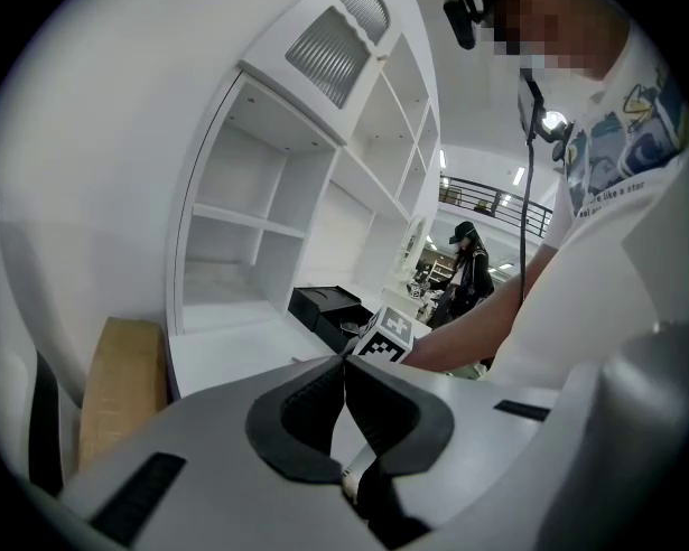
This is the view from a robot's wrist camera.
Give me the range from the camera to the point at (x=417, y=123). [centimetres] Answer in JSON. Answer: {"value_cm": 60.7}
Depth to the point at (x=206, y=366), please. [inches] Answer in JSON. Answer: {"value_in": 9.0}
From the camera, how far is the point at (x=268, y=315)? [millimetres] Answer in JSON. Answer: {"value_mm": 447}
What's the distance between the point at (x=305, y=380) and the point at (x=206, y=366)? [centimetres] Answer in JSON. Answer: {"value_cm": 29.5}
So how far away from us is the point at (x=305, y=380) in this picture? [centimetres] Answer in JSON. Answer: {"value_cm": 7.4}
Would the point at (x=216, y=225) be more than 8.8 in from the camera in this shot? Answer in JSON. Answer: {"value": true}
